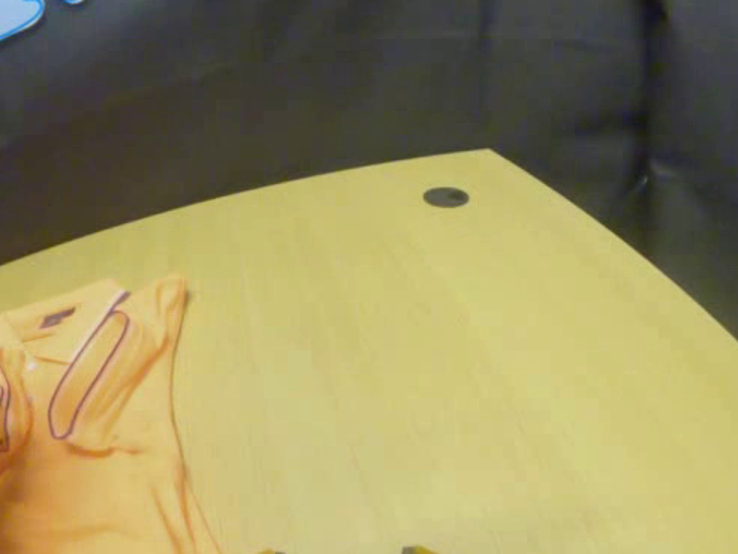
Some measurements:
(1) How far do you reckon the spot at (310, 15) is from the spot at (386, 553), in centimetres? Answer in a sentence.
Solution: Between the spot at (310, 15) and the spot at (386, 553), the distance is 65.7cm.
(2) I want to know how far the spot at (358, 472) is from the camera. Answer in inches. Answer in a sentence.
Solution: The estimated depth of the spot at (358, 472) from the camera is 10.2in.
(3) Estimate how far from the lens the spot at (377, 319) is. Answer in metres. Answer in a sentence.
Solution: The camera is separated from the spot at (377, 319) by 0.385m.
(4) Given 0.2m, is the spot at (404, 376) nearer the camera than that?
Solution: no
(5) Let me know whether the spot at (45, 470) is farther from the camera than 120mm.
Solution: yes
